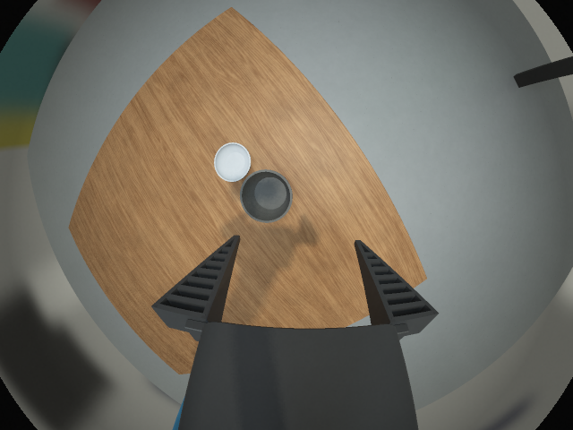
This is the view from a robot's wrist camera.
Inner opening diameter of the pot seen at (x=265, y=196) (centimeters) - 9.9 centimeters
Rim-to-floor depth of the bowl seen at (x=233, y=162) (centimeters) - 2.3 centimeters
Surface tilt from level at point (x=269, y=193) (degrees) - 0 deg
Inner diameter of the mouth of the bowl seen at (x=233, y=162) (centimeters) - 8.1 centimeters
